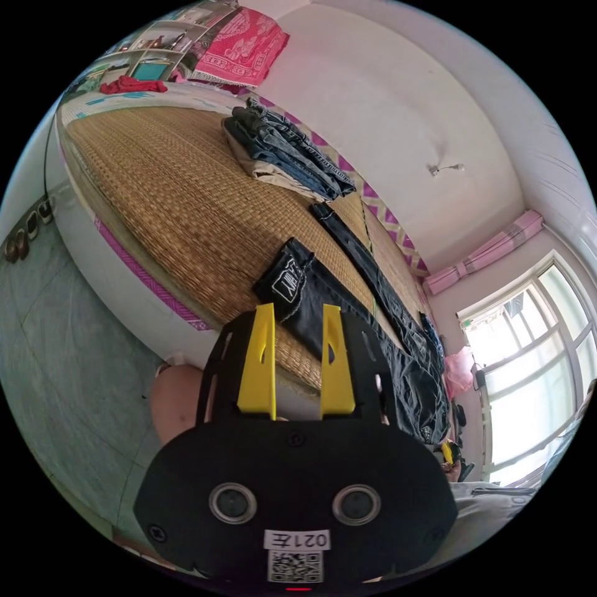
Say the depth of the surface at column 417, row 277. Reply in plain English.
The distance between the lens and the surface at column 417, row 277 is 242.2 cm.
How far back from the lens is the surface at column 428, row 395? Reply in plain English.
The camera is separated from the surface at column 428, row 395 by 57.9 cm.
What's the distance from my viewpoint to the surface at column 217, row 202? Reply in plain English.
The surface at column 217, row 202 has a depth from the camera of 25.0 cm.
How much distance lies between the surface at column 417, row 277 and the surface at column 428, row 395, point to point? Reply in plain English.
The distance from the surface at column 417, row 277 to the surface at column 428, row 395 is 240.9 cm.
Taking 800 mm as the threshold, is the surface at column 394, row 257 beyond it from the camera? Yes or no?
yes
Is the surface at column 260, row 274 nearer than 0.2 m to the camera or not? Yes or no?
no
